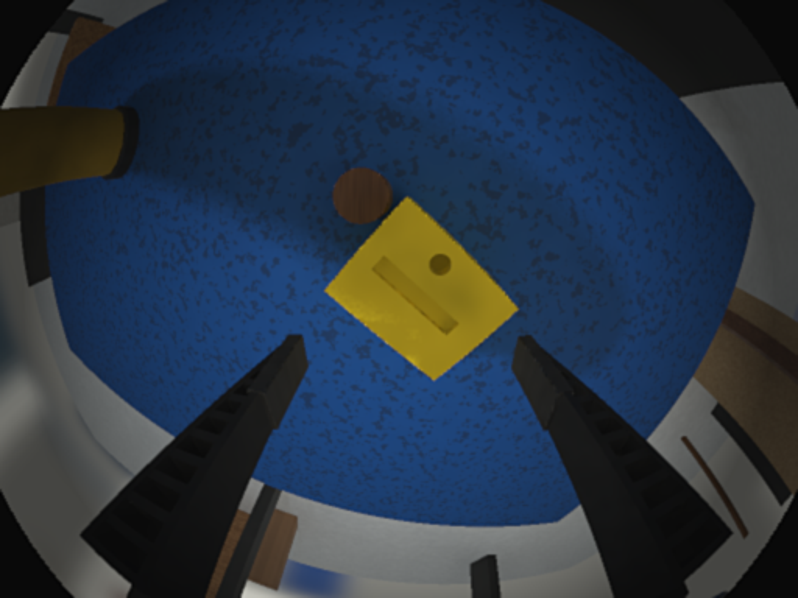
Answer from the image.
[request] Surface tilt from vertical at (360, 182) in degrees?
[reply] 90
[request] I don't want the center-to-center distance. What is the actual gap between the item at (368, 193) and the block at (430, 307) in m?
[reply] 0.005
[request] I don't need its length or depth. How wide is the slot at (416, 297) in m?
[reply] 0.010
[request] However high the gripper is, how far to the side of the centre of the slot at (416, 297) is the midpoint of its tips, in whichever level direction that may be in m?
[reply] 0.017
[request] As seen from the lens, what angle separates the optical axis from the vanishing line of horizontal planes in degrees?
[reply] 69
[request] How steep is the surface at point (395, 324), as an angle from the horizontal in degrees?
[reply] 0
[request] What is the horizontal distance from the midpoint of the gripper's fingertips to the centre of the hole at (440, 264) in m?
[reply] 0.038
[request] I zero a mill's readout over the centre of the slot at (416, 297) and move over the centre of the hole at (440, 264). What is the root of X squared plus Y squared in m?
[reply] 0.021
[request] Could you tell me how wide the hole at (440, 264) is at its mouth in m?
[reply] 0.011
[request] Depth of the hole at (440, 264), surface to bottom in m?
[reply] 0.011
